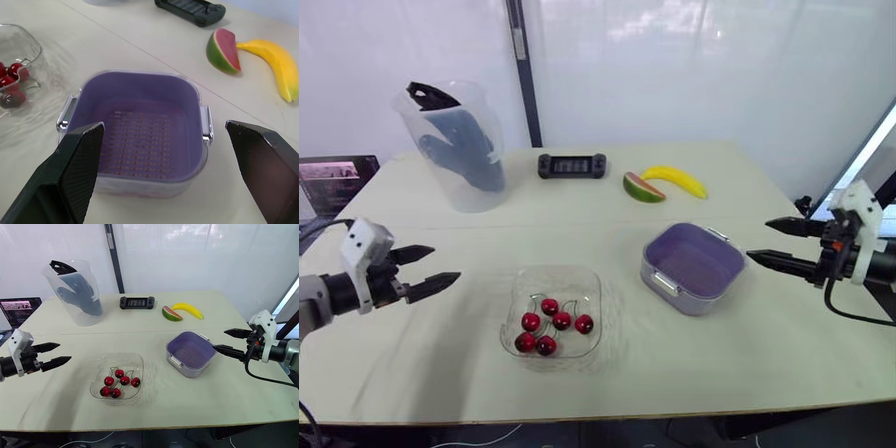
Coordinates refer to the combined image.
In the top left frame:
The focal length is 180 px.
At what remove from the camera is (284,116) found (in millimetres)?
299

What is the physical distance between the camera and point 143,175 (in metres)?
0.221

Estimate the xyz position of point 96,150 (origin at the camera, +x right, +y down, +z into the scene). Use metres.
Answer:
(-0.024, 0.017, 0.084)

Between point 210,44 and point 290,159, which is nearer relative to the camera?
point 290,159

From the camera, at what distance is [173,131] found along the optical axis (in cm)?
25.6

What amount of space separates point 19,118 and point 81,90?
0.148 m

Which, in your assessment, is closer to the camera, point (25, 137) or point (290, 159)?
point (290, 159)

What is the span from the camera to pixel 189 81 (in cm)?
22.9

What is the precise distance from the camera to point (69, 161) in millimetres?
61

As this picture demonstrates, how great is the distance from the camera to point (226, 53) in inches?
14.50

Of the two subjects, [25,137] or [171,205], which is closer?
[171,205]

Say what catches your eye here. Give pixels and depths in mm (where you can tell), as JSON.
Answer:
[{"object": "bowl", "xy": [21, 44]}, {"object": "colander", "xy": [140, 131], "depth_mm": 261}]

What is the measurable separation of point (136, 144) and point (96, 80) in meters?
0.100

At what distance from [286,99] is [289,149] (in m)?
0.317

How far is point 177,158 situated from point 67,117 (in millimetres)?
141

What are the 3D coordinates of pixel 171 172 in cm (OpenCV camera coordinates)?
(2.6, 7.2, 22.3)

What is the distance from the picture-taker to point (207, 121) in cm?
19.6

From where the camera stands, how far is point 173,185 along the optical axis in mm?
151
